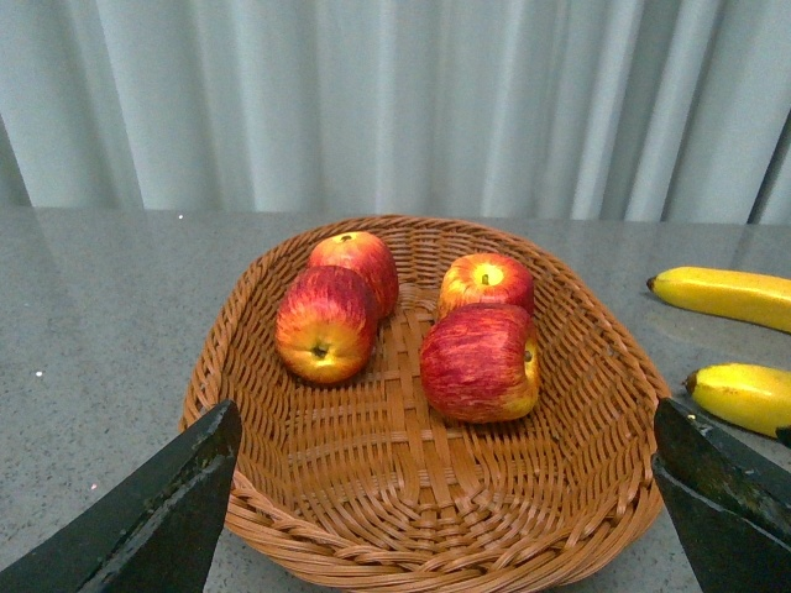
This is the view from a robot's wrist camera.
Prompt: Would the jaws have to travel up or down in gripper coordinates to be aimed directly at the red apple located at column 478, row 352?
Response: down

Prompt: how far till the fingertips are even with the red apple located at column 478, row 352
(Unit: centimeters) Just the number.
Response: 13.2

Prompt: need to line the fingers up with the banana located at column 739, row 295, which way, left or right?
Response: right

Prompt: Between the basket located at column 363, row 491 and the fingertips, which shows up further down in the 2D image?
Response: the basket located at column 363, row 491

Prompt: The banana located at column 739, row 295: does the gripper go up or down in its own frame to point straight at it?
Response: down

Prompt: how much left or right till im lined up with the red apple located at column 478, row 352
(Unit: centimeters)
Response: 3.5 to the right

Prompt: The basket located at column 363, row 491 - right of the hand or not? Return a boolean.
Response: false

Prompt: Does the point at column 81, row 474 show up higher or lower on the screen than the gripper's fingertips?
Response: lower

